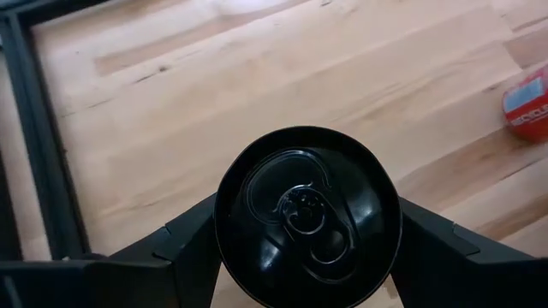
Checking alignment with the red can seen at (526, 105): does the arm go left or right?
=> right
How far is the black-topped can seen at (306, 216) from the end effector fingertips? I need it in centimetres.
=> 2.6 cm
